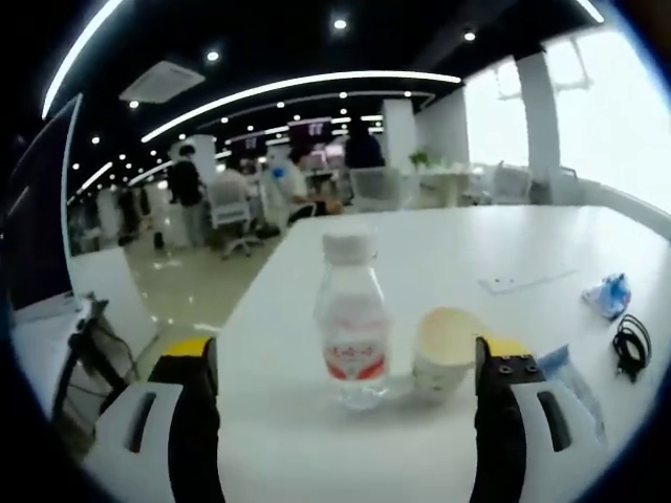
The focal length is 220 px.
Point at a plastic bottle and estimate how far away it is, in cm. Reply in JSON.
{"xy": [350, 313], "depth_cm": 12.8}
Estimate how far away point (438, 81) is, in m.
3.692
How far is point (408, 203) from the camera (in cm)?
188.3
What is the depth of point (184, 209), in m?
2.573
